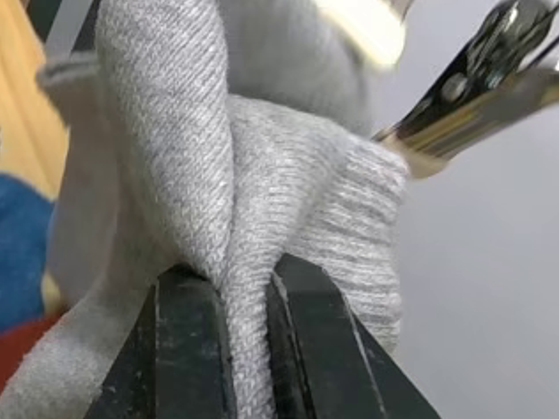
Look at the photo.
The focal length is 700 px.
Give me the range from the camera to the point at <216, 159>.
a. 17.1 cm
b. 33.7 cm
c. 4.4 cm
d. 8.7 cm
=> d.
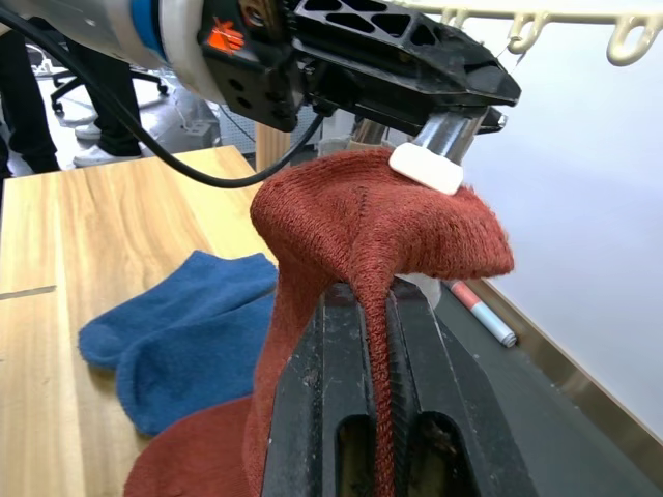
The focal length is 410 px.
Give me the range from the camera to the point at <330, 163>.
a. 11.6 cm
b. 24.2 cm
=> a.
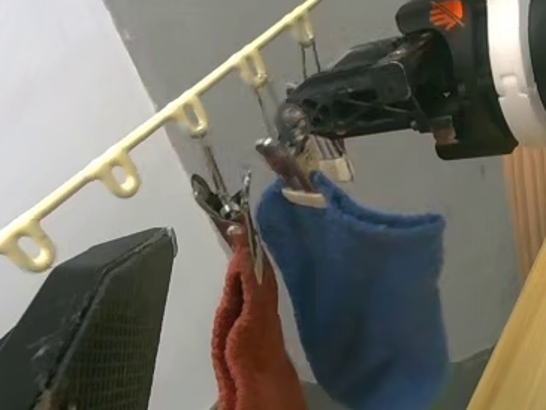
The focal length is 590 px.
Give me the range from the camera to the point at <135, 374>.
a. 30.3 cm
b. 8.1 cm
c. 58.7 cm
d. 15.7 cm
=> b.
